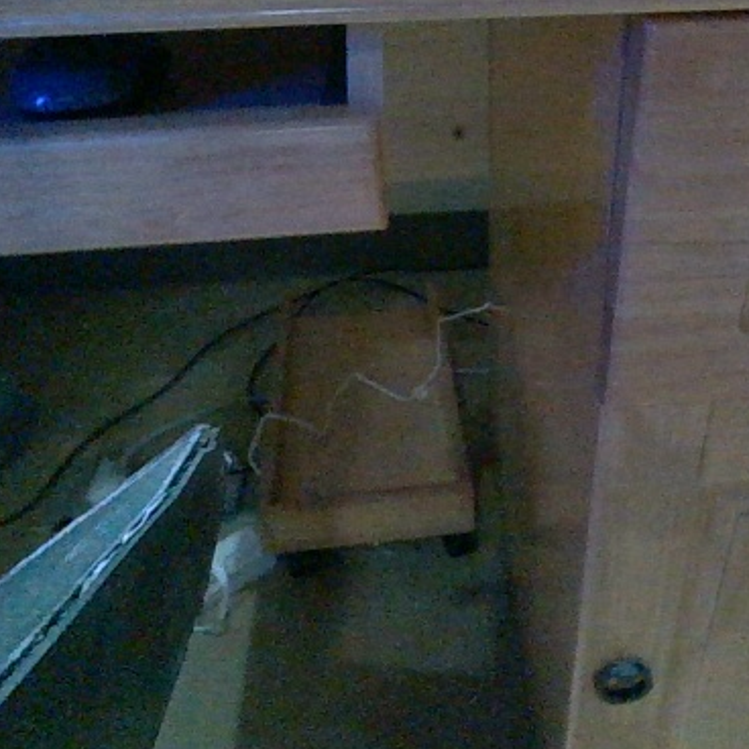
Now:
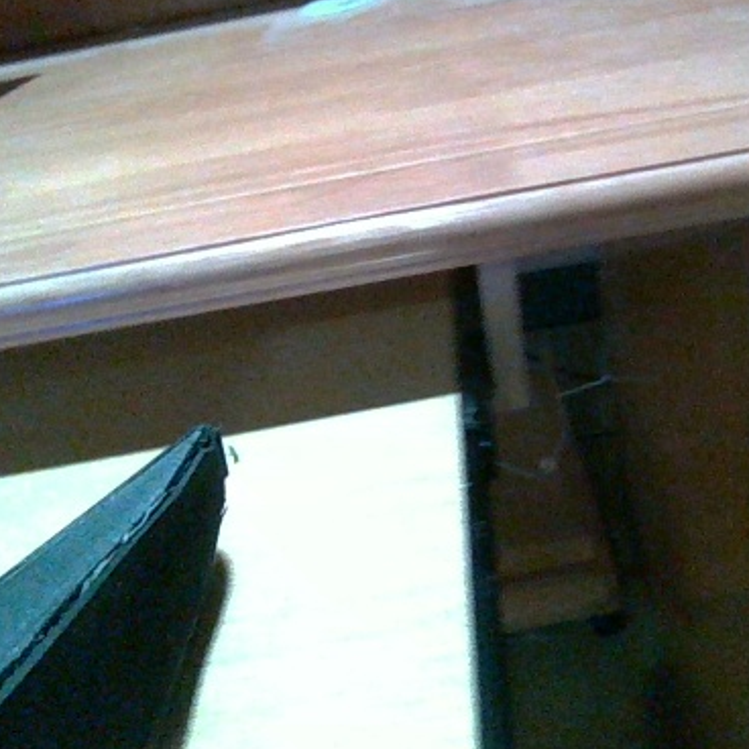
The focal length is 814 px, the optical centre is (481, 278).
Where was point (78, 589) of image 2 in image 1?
on the gripper
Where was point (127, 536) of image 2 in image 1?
on the gripper
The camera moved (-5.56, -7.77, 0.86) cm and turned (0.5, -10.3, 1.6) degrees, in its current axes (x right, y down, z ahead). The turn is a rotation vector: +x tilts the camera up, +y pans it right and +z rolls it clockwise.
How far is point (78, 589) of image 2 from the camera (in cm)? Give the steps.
Same point in image 1: it moves with the camera, so can't triangulate
Depth by eye ≈ 7.1 cm
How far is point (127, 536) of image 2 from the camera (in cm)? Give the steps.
Same point in image 1: it moves with the camera, so can't triangulate
Depth by eye ≈ 7.8 cm
